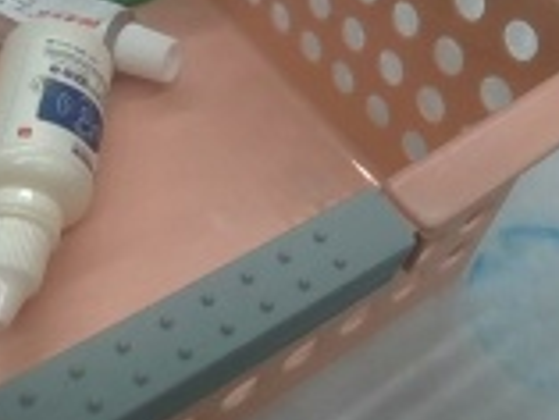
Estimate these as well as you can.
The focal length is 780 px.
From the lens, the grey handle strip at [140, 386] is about 92 millimetres away.
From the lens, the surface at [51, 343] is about 184 millimetres away.
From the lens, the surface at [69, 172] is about 183 millimetres away.
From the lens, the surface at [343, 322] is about 162 millimetres away.
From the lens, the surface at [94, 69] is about 201 millimetres away.
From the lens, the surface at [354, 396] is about 183 millimetres away.
